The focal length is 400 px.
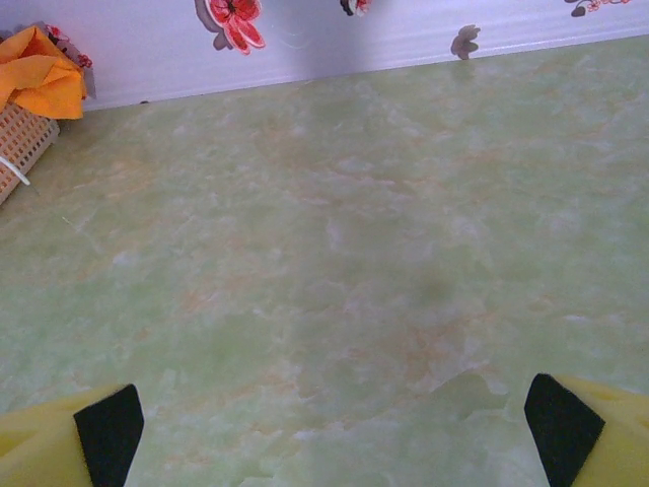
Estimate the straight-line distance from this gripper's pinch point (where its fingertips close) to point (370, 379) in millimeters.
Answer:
199

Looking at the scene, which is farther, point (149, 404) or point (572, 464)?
point (149, 404)

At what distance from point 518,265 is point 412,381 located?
12.6 centimetres

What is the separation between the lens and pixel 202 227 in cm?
41.6

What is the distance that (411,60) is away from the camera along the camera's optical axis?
51.2 centimetres

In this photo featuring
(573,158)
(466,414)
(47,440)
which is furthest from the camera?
(573,158)

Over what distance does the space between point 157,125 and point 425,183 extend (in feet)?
1.33

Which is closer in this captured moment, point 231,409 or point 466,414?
point 466,414

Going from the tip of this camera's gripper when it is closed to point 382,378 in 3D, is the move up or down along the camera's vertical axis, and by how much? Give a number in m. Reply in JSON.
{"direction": "down", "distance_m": 0.059}

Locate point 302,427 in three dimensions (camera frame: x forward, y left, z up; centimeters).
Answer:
(27.1, 1.7, -12.6)

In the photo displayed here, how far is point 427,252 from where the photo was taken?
336mm

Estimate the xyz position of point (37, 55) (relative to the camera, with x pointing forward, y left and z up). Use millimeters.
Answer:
(478, 355, 231)

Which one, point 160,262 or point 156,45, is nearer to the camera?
point 160,262

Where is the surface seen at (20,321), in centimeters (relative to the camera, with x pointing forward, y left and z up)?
(39.3, 30.9, -7.7)

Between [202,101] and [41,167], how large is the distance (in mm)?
255

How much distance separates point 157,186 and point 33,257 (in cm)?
15.9

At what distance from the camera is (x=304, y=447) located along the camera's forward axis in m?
0.26

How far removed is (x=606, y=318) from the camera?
27.0cm

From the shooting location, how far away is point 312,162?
0.44m

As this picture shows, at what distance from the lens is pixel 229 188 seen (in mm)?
447

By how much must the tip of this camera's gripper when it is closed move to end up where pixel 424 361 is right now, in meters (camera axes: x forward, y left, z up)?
(0.187, -0.067, -0.047)

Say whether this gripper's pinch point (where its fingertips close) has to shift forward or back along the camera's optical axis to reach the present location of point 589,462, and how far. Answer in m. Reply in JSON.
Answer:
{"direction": "back", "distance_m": 0.020}

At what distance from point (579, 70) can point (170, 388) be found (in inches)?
20.66

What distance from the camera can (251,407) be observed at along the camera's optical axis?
11.32 inches

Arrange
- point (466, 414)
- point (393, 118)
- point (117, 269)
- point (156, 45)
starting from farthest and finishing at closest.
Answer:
1. point (156, 45)
2. point (393, 118)
3. point (117, 269)
4. point (466, 414)

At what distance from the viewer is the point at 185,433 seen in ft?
0.94

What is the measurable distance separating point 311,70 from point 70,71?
1.064 feet
